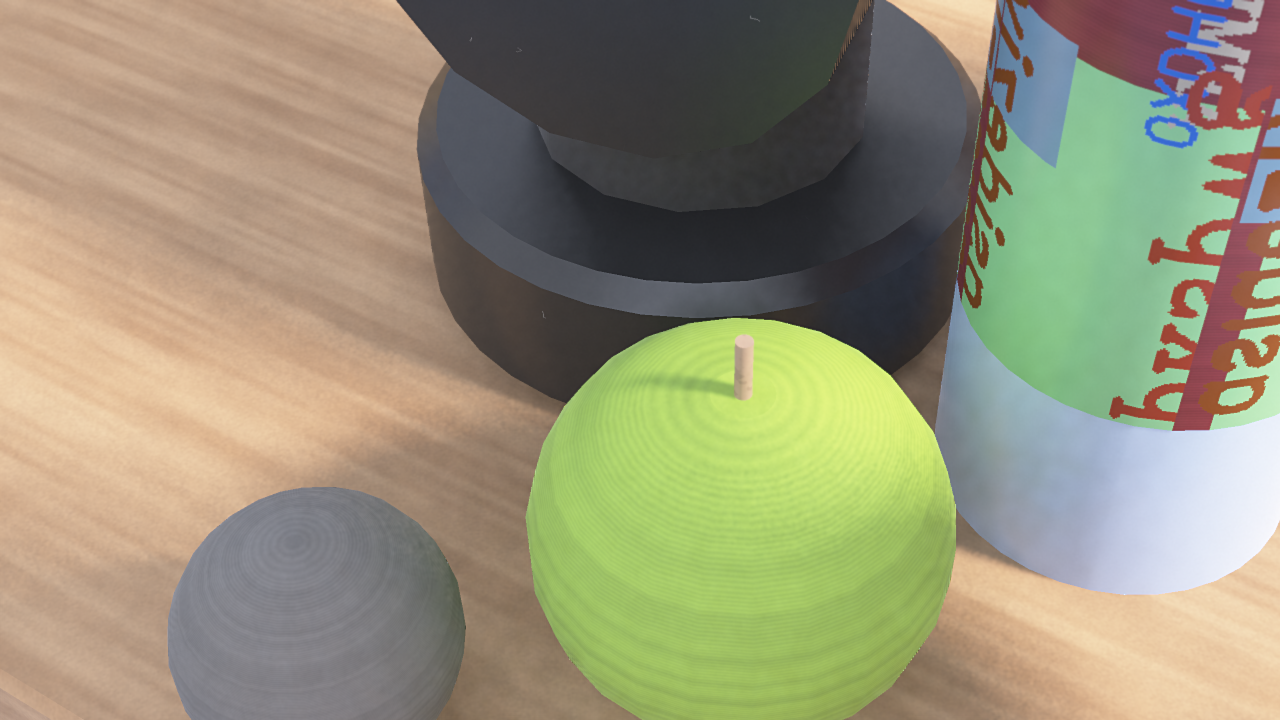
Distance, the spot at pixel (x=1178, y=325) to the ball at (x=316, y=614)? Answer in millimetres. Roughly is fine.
124 millimeters
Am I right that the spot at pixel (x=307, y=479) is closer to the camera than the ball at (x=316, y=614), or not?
No
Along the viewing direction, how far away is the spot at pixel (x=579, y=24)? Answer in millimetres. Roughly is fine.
258 millimeters
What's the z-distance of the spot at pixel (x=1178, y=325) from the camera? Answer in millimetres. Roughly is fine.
237 millimeters
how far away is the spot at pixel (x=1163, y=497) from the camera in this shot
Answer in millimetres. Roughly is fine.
263 millimeters
